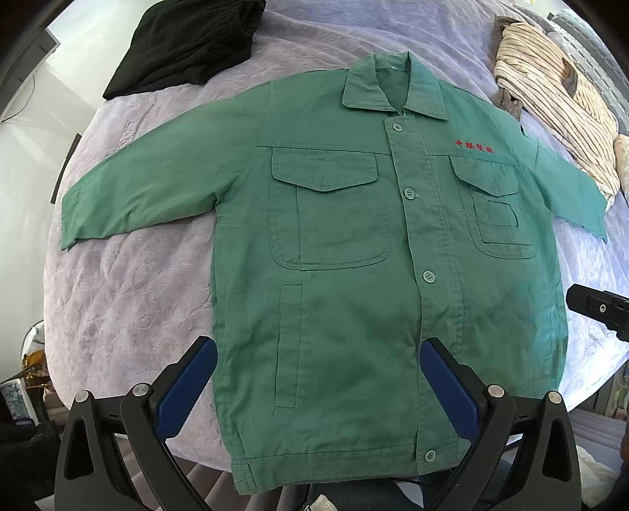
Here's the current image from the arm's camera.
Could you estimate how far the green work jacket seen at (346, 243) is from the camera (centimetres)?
About 25.7 cm

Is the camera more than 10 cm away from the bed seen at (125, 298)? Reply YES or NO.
YES

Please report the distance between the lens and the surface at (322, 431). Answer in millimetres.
About 219 mm

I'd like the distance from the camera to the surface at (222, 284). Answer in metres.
About 0.278 m

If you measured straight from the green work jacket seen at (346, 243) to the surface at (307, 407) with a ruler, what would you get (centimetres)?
About 17.9 cm

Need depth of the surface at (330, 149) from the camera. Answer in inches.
About 11.4 in

